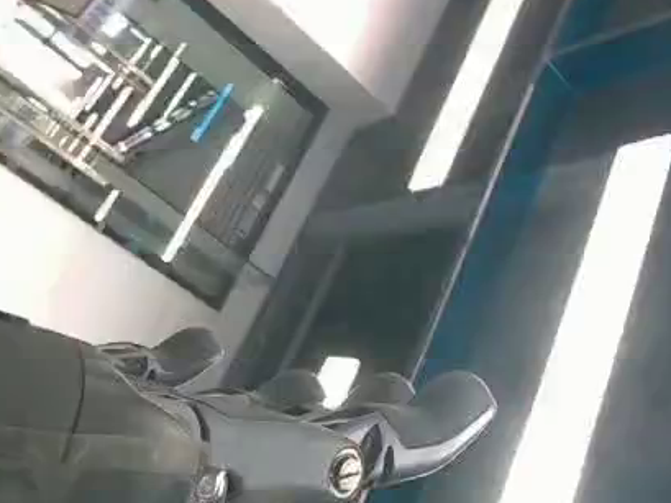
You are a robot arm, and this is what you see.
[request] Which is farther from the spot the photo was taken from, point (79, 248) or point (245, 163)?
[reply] point (245, 163)
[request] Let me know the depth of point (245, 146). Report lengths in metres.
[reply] 3.97 metres
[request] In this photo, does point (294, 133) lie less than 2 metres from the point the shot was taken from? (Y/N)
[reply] N
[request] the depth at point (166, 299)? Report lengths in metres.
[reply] 3.71 metres
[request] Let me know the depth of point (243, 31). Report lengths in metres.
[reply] 3.74 metres
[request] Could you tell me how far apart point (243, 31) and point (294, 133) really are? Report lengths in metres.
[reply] 0.68 metres
